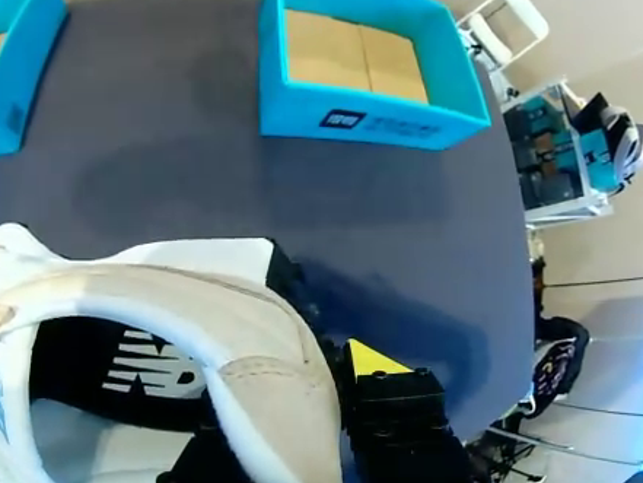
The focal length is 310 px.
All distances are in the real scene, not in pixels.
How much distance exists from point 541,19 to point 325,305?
2273 millimetres

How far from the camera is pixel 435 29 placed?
0.518m

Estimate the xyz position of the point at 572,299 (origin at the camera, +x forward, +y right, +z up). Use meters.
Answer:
(1.540, 1.691, -0.417)

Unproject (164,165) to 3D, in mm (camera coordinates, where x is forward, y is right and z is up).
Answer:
(381, -221, 104)

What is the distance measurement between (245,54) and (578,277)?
2.221m

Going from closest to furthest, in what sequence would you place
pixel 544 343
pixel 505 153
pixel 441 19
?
pixel 441 19 < pixel 505 153 < pixel 544 343

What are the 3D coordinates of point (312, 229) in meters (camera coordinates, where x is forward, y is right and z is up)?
(0.456, -0.013, 0.017)

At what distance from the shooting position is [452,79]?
19.98 inches

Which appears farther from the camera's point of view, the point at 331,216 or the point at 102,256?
the point at 331,216

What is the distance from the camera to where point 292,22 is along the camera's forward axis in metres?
0.476

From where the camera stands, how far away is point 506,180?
66.9 cm

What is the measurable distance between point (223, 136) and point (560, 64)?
2.520 meters

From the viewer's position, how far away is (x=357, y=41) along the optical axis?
1.737ft

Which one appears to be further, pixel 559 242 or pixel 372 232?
pixel 559 242

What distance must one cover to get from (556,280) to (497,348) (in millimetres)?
1658

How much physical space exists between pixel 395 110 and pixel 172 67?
14.02 inches

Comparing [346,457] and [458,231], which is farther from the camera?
[458,231]

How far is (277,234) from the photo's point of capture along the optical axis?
1.427 feet

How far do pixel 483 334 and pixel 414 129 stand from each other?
1.478ft

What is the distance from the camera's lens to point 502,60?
4.863 ft

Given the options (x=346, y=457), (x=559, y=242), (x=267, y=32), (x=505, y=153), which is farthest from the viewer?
(x=559, y=242)

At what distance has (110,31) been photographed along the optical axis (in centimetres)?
34.7

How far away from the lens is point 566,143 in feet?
4.157
